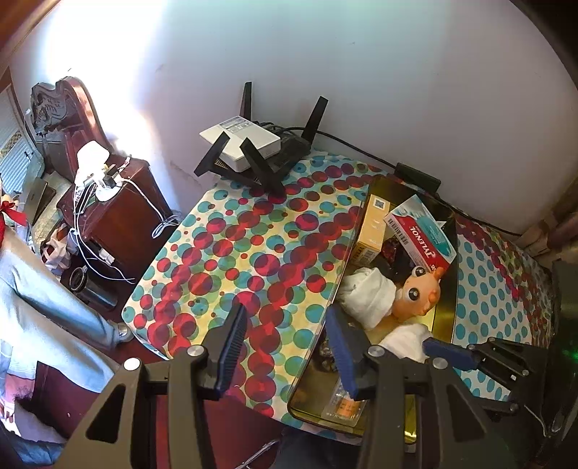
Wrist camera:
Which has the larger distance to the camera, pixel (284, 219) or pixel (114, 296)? Pixel (114, 296).
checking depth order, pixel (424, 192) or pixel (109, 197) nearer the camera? Pixel (424, 192).
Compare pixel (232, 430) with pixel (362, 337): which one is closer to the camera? Pixel (362, 337).
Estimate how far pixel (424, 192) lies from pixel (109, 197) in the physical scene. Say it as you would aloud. Nine hundred fifty-five millimetres.
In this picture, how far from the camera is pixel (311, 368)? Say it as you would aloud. Two hundred nineteen millimetres.
